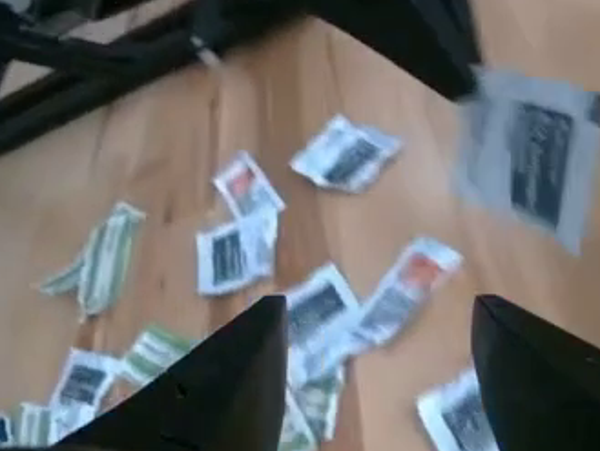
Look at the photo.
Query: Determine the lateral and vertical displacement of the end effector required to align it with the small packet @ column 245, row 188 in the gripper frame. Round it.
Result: left: 3 inches, down: 3 inches
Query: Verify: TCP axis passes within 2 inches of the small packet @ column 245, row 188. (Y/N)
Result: N
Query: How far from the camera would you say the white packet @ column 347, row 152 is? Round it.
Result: 15 inches
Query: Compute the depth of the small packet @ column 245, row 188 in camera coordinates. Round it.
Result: 16 inches
